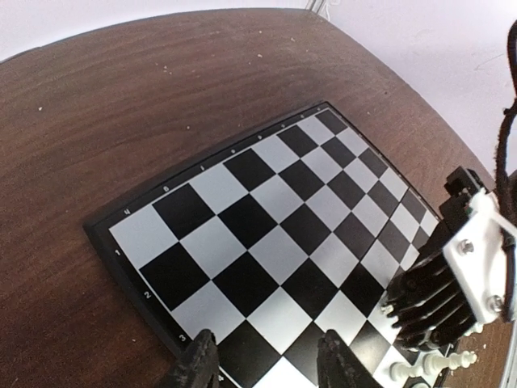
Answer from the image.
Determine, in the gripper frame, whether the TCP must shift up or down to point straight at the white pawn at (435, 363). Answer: down
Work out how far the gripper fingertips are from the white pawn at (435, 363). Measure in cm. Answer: 16.9 cm
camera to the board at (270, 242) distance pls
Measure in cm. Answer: 18.4 cm
